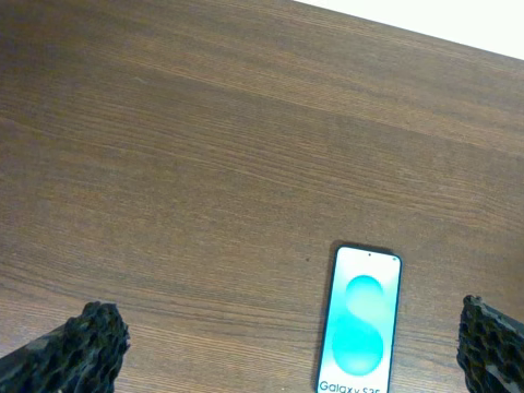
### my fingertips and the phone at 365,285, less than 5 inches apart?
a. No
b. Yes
a. No

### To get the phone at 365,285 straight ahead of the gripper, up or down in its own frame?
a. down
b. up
a. down

